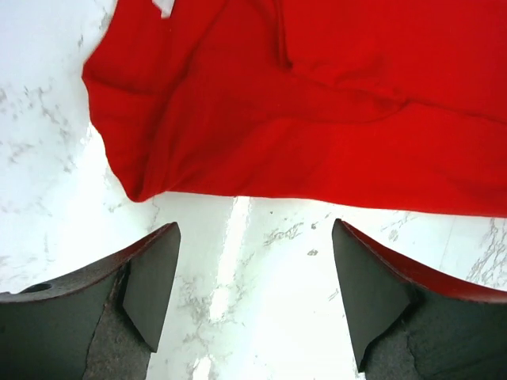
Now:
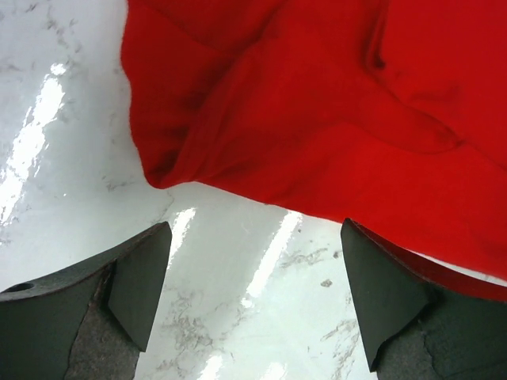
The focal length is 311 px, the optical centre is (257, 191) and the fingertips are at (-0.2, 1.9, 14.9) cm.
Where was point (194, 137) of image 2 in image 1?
[154, 160]
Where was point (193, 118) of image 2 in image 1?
[150, 147]
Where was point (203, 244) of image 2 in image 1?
[192, 237]
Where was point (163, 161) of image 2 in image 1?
[138, 183]
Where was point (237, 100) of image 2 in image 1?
[180, 125]
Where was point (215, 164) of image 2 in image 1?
[176, 175]
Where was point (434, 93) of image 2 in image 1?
[358, 69]
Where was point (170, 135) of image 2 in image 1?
[138, 163]
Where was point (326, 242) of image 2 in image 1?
[300, 217]
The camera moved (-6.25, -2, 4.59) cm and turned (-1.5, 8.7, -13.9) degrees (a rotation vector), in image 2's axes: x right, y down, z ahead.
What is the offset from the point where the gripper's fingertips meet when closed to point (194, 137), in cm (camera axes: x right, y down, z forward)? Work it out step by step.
Match in image 1: (154, 160)
Lens distortion: small
Without the rotation = (154, 160) rotated by (1.5, -8.7, 13.9) degrees = (111, 118)
Shift in x = 111 - 194 = -83 px
Pixels from centre = 111 - 257 = -146 px
Depth = (focal length * move right - pixels from centre * move ahead) / shift = (311 * (-6.25) - (-146) * 4.59) / (-83) = (-1943.75 - (-670.14)) / (-83) = -1273.61 / (-83) = 15.3 cm
Right of the camera = (x - centre x) * depth / focal length = (194 - 257) * 15.3 / 311 = -3.1 cm
Down from the camera = (y - centre y) * depth / focal length = (137 - 191) * 15.3 / 311 = -2.7 cm
Offset = (right, down, depth) - fingertips = (-3.1, -2.7, 15.3) - (-0.2, 1.9, 14.9) = (-2.9, -4.6, 0.4) cm
Between the fingers? no
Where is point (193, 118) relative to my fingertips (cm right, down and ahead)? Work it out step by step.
Match in image 1: (150, 147)
Lens distortion: small
Without the rotation = (150, 147) rotated by (1.5, -8.7, 13.9) degrees = (110, 103)
Shift in x = 110 - 193 = -83 px
Pixels from centre = 110 - 257 = -147 px
Depth = (focal length * move right - pixels from centre * move ahead) / shift = (311 * (-6.25) - (-147) * 4.59) / (-83) = (-1943.75 - (-674.73)) / (-83) = -1269.02 / (-83) = 15.3 cm
Right of the camera = (x - centre x) * depth / focal length = (193 - 257) * 15.3 / 311 = -3.1 cm
Down from the camera = (y - centre y) * depth / focal length = (118 - 191) * 15.3 / 311 = -3.6 cm
Offset = (right, down, depth) - fingertips = (-3.1, -3.6, 15.3) - (-0.2, 1.9, 14.9) = (-2.9, -5.5, 0.4) cm
Between the fingers? no
